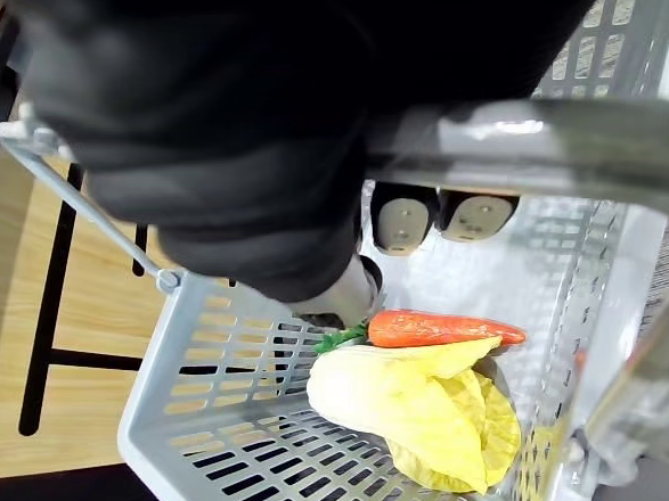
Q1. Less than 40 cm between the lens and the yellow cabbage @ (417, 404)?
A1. Yep

